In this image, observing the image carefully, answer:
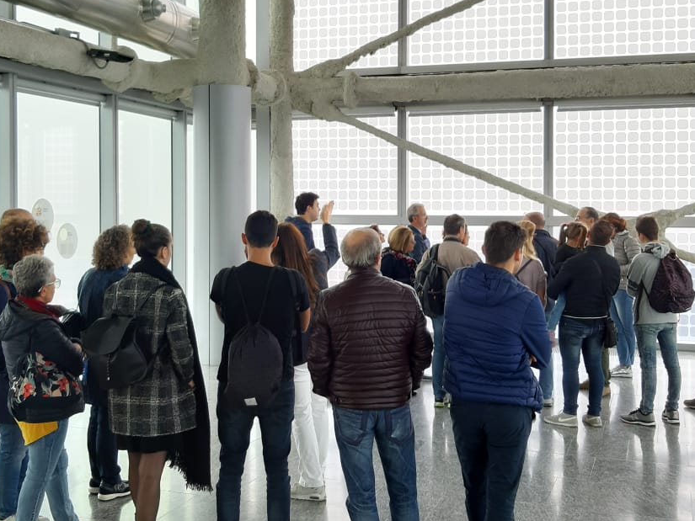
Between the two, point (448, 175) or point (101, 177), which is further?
point (448, 175)

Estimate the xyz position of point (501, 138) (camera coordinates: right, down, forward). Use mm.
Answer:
(1974, -1575, 11645)

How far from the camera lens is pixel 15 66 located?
7.83 meters

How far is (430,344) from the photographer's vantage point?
3.85m

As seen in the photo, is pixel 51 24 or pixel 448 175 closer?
pixel 51 24

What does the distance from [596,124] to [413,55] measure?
2504mm

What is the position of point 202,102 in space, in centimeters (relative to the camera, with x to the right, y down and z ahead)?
(-135, -148, 827)

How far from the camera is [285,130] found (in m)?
10.5

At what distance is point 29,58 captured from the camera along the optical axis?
683 centimetres

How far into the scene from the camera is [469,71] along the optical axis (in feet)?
38.3

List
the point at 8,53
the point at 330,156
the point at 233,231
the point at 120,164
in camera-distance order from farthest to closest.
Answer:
the point at 330,156 → the point at 120,164 → the point at 233,231 → the point at 8,53

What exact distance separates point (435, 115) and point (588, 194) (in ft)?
7.13

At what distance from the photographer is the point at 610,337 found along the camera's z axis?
7003 mm

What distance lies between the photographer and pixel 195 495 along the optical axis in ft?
17.1

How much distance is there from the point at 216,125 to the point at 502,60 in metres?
4.90

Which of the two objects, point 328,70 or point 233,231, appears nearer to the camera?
point 233,231

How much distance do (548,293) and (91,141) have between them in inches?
202

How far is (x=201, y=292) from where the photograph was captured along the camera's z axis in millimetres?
8579

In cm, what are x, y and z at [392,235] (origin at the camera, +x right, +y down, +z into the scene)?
(35, -21, 726)

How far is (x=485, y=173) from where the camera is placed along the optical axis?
32.8 ft

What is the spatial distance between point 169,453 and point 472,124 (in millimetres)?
8465

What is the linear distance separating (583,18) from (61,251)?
7.06m

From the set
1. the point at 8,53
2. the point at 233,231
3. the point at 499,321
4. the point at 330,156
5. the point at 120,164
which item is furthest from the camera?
the point at 330,156
